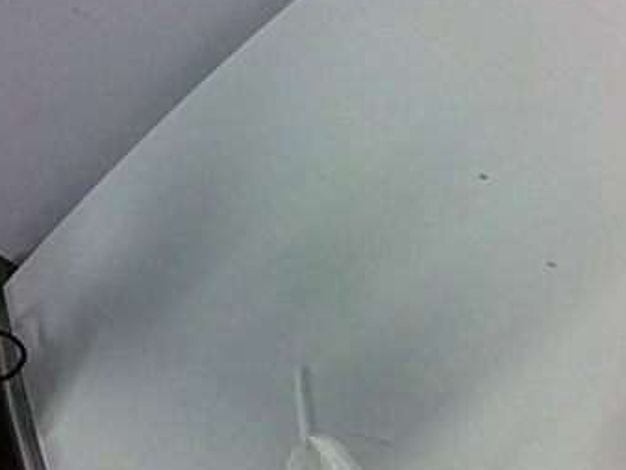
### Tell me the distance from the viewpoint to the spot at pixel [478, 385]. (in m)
About 0.285 m from the camera.

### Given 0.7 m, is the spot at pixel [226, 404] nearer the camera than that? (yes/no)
Yes

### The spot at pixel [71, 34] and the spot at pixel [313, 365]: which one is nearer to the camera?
The spot at pixel [313, 365] is nearer the lens.

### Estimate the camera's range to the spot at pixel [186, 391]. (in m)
The spot at pixel [186, 391] sits about 0.374 m away.

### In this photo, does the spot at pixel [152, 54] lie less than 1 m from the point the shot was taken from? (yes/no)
Yes

